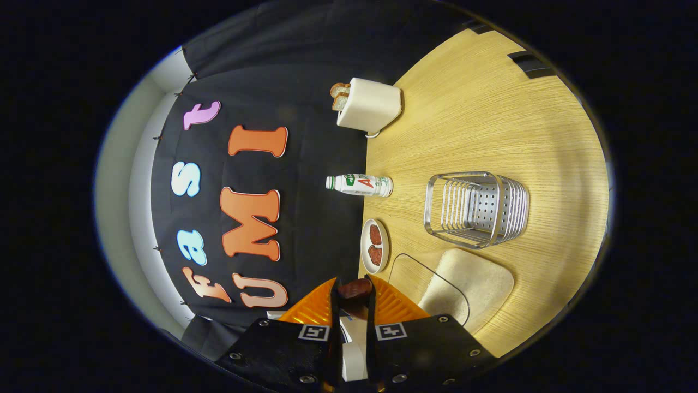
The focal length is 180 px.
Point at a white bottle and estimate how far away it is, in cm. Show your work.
Location: (355, 183)
Endpoints: (326, 181), (392, 187)
Size in pixels = √((392 − 326)² + (187 − 181)²) = 66 px
True size ≈ 17.8 cm
Distance = focal length × true size ÷ size in pixels = 180 × 17.8 ÷ 66 = 48.5 cm
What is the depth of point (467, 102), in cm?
19.9
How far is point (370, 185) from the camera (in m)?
0.460
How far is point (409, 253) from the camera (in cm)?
38.8
